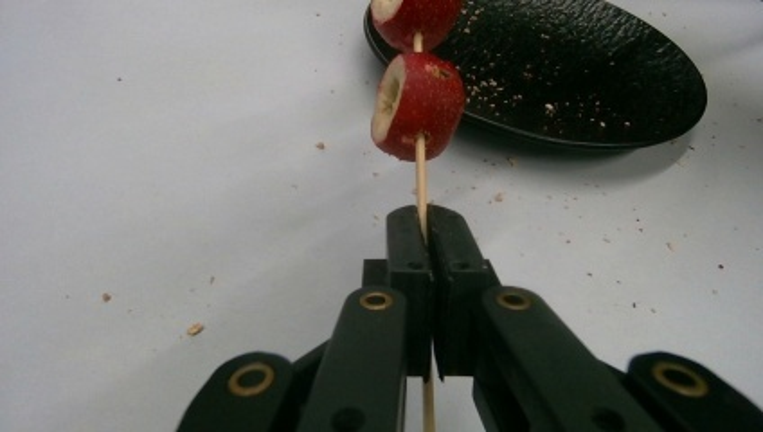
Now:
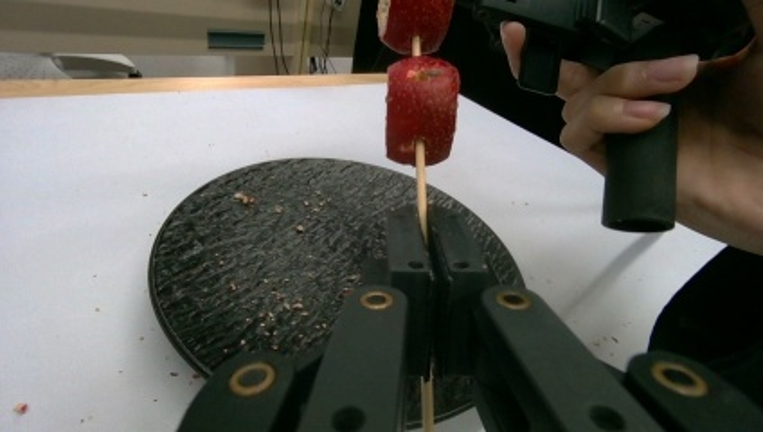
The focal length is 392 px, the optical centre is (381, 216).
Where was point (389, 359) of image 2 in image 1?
on the gripper
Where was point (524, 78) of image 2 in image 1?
moved
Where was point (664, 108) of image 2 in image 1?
out of view
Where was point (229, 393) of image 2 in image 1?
on the gripper
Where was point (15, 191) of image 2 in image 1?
[217, 16]
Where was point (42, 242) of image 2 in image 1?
[261, 50]
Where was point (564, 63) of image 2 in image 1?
out of view
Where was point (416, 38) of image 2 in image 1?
moved
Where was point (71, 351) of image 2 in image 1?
[329, 117]
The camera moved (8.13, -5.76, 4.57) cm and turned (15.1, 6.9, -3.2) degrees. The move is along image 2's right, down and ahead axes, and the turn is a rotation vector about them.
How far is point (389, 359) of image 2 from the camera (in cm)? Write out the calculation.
Same point in image 1: it moves with the camera, so can't triangulate
Depth ≈ 5.7 cm
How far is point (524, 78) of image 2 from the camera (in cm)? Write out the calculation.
Same point in image 1: it moved, so can't triangulate
Depth ≈ 17.2 cm
